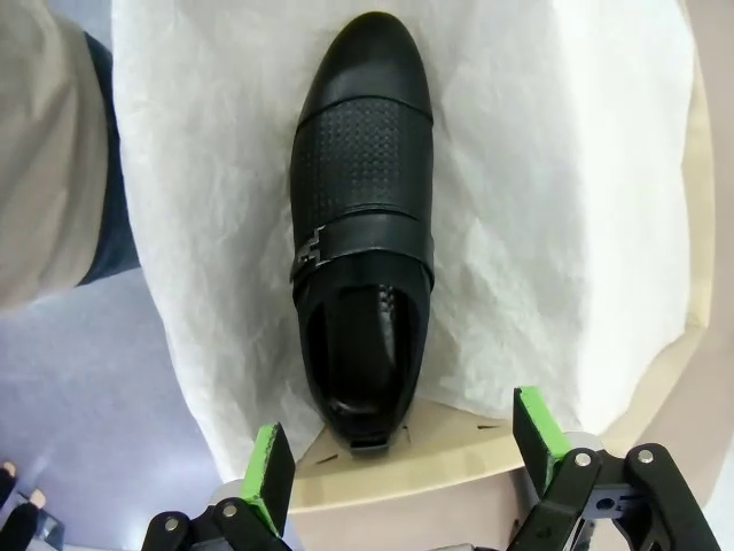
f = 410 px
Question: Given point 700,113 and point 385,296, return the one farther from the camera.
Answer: point 700,113

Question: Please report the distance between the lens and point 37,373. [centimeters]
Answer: 120.7

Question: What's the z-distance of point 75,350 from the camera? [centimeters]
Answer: 119.6

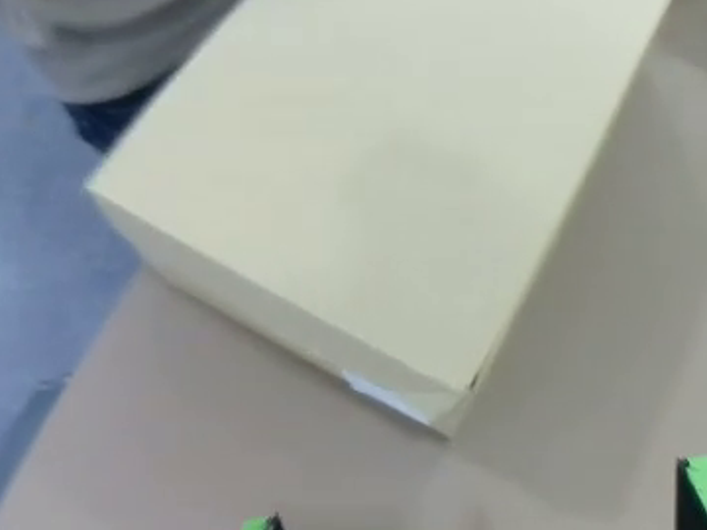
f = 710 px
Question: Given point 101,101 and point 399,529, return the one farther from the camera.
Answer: point 101,101

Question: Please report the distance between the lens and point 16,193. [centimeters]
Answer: 153.2

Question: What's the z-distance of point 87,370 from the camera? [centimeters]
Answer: 44.0

